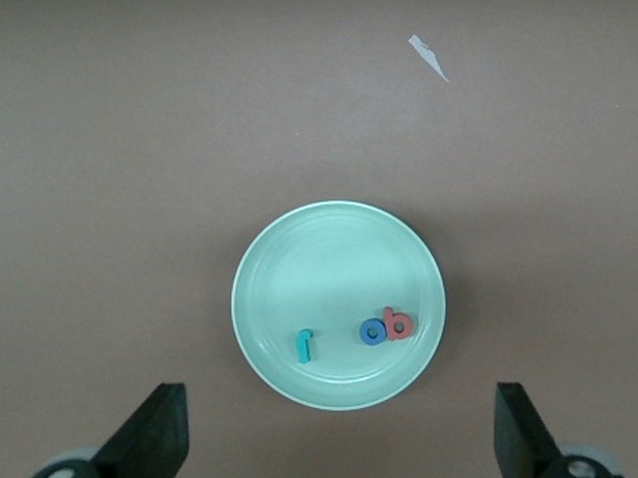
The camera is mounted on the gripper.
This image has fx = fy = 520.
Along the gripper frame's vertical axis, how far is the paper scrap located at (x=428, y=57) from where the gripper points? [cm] 16.4 centimetres up.
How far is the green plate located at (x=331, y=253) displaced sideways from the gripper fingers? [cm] 3.2 centimetres left.
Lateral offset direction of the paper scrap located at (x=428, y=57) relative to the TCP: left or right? Right.
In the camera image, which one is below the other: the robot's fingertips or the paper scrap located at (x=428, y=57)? The robot's fingertips.
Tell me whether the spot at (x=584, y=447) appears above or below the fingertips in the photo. Below.
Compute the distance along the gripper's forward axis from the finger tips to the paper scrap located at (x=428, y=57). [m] 0.338 metres.
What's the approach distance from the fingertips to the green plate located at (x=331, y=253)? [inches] 13.2 inches.
